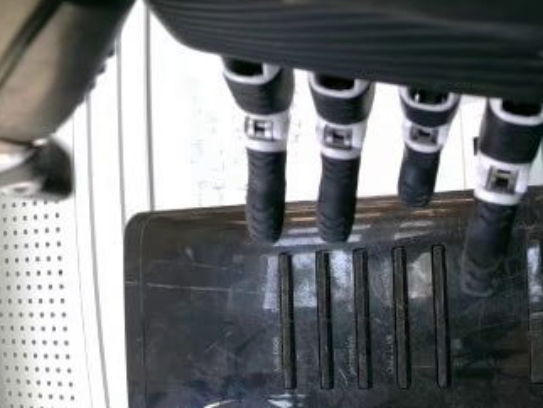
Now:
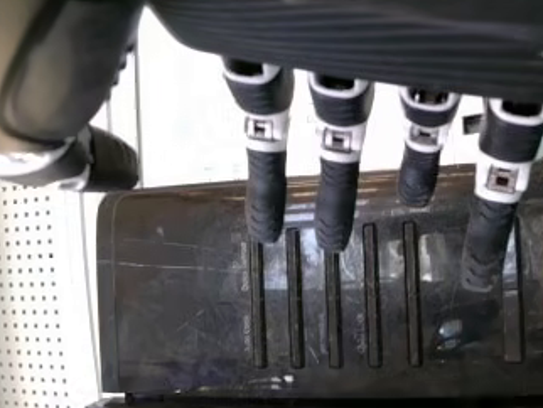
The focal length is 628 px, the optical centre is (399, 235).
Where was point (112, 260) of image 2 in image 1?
[140, 281]
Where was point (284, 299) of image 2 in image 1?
[313, 320]
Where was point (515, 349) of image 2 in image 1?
[541, 370]
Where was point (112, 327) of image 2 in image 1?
[139, 348]
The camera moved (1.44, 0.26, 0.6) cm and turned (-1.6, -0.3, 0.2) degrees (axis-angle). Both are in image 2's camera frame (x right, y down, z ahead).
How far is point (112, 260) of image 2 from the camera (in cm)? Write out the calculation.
In image 1: (140, 281)
Lens distortion: too large to triangulate
Depth: about 28.8 cm
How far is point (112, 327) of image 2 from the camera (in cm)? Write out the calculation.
In image 1: (139, 348)
Lens distortion: too large to triangulate
Depth: about 28.8 cm
